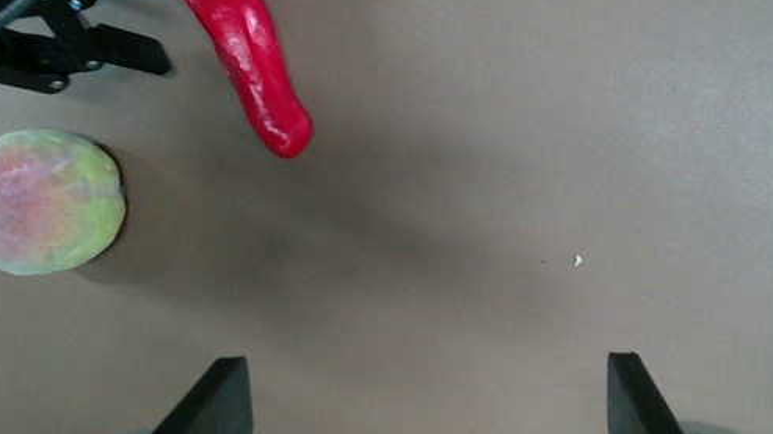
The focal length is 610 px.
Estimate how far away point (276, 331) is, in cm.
33.6
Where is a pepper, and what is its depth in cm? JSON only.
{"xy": [251, 54], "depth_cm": 30.5}
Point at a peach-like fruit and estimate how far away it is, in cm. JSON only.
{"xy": [39, 202], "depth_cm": 29.6}
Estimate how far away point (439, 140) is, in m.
0.32
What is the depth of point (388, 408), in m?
0.33
